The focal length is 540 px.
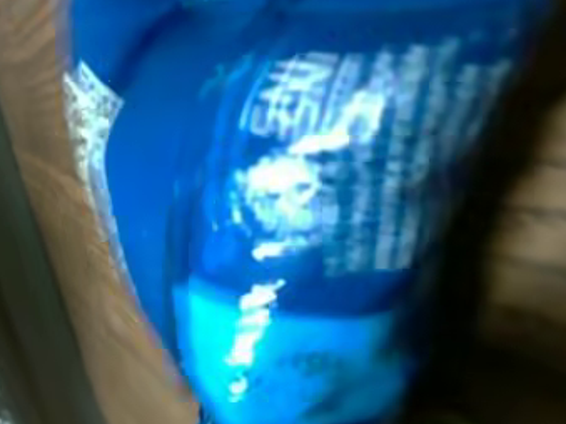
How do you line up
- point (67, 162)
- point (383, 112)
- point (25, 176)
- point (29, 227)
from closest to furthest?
point (383, 112) < point (67, 162) < point (25, 176) < point (29, 227)

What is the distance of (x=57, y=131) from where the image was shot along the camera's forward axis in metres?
0.196

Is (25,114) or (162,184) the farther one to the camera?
(25,114)

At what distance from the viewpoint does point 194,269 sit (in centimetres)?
6.1

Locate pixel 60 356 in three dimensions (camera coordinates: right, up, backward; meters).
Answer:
(-0.127, -0.083, -0.317)

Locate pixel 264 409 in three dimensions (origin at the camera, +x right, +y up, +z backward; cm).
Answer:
(-0.2, -2.3, -6.4)

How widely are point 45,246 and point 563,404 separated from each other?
26.4 centimetres

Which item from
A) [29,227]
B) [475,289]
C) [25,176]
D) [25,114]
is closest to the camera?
[475,289]

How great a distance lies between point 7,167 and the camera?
0.282 m

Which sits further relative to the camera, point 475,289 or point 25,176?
point 25,176

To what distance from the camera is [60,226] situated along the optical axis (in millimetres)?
240

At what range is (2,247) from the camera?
29.8 centimetres

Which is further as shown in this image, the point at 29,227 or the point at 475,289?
the point at 29,227

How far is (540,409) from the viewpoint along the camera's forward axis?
71mm

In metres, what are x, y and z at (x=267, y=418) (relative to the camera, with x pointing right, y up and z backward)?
(-0.002, -0.024, -0.064)

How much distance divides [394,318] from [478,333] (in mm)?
20

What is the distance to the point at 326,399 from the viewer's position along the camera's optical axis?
64 millimetres

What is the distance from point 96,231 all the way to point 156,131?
0.148m

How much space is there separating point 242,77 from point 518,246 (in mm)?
39

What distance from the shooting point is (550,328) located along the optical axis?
66 millimetres

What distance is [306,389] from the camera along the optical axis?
6.3 cm

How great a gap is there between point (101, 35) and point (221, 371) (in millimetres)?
45
